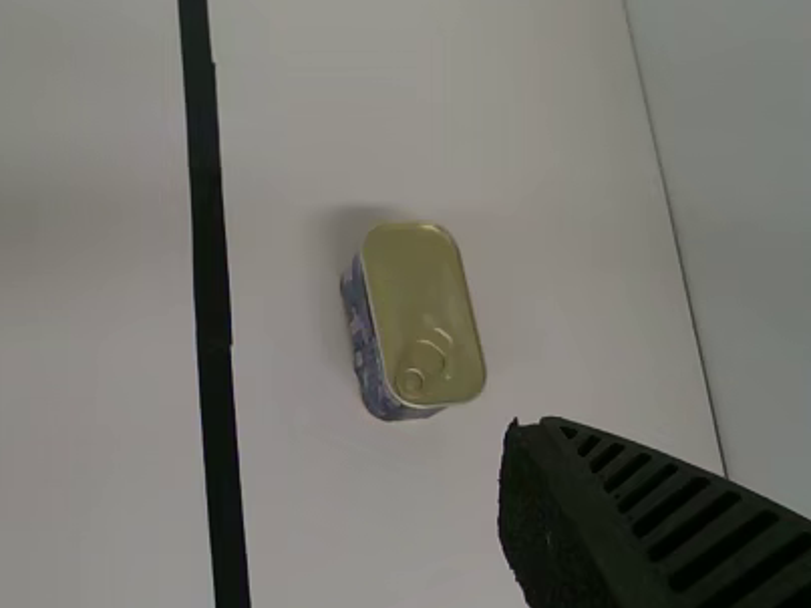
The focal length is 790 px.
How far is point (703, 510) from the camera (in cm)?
8.7
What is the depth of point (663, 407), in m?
0.484
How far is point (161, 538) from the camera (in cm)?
39.5
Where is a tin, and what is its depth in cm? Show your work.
Pixel: (421, 315)
Opposite edges: (387, 221), (430, 416)
Span in the image = √((430 − 387)² + (416 − 221)²) = 200 px
True span ≈ 10.5 cm
Depth = focal length × true span / span in the image = 790 × 10.5 / 200 = 41.5 cm
